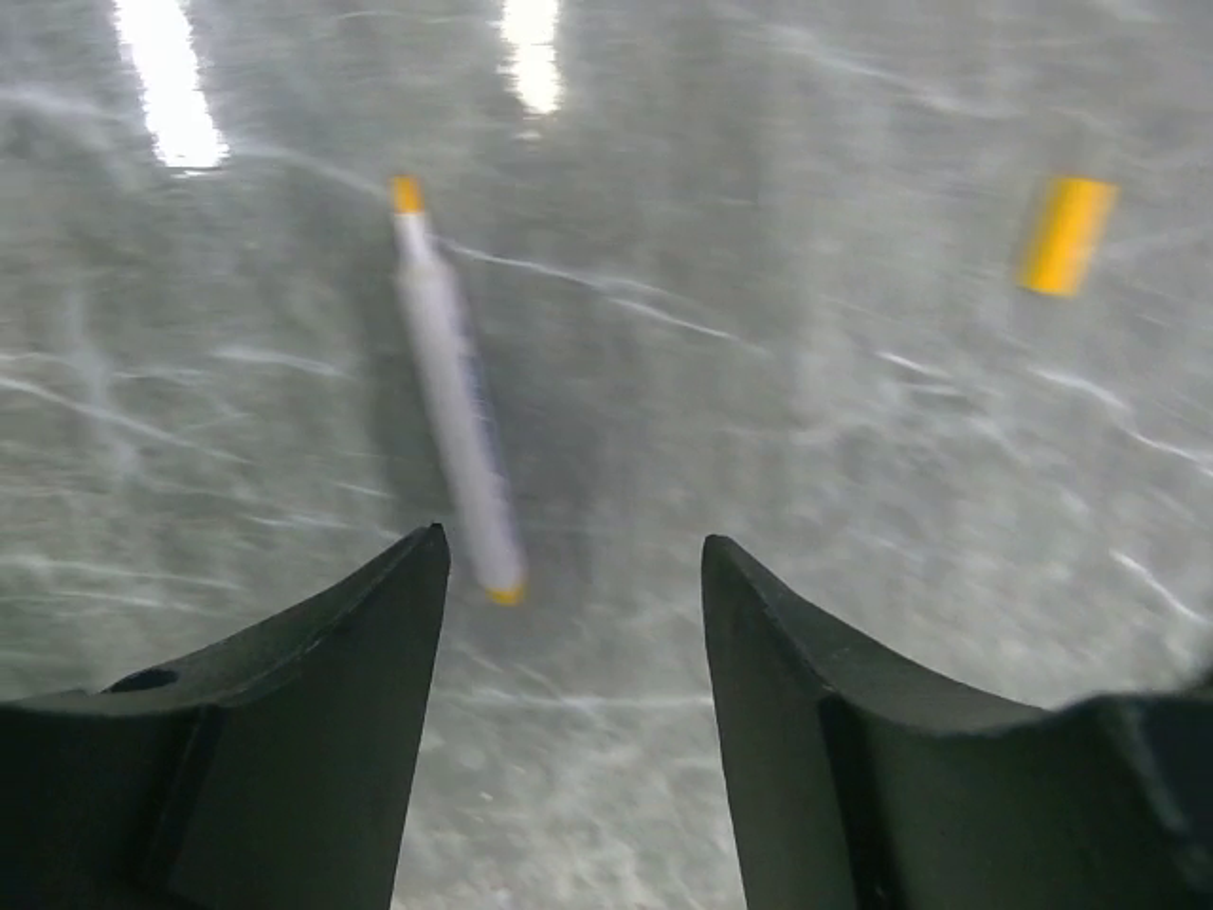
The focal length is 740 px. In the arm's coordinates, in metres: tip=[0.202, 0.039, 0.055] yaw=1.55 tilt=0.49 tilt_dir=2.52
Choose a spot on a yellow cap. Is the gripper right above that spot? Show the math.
Yellow cap: at (406, 190)
Going straight down, the gripper lands at: (524, 436)
Error right in the image ≈ -0.023 m
Error up in the image ≈ 0.063 m
Image right, in the arm's axes = (cos(yaw), sin(yaw)) = (cos(1.55), sin(1.55)) = (0.021, 1.000)
Image up, in the arm's axes = (-sin(yaw), cos(yaw)) = (-1.000, 0.021)
Move = error right × image right + error up × image up = -0.023 × (0.021, 1.000) + 0.063 × (-1.000, 0.021) = (-0.063, -0.022) m
Target = tip + move = (0.202, 0.039) + (-0.063, -0.022) = (0.139, 0.017) m
Length of the move = √((-0.063)² + (-0.022)²) = 0.067 m
Lined up (within 0.02 m)? 0.067 ≥ 0.02, so no
